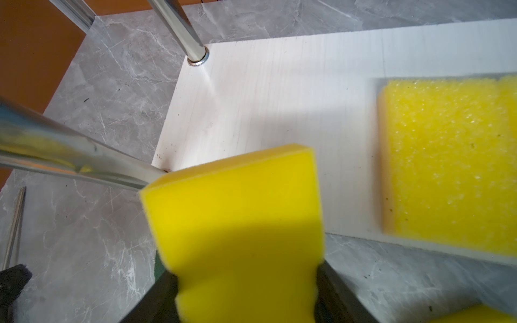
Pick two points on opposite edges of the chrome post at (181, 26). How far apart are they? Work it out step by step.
Real size ≈ 2.3 cm
Edges: (172, 33), (189, 22)
Size in the image = √((189 − 172)² + (33 − 22)²) = 20 px
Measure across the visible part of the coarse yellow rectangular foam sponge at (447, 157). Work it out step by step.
Real size ≈ 11.3 cm
Edges: (447, 79), (447, 244)
Size in the image = 244 − 79 = 165 px
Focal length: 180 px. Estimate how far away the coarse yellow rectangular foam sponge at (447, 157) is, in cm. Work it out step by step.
Distance from the camera = focal length × real size / size in the image = 180 × 11.3 / 165 = 12.3 cm
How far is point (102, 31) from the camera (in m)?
0.436
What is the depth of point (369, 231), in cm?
13.9
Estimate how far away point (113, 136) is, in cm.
31.9
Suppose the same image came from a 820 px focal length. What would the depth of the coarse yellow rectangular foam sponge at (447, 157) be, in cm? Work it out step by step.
Distance from the camera = focal length × real size / size in the image = 820 × 11.3 / 165 = 56.2 cm
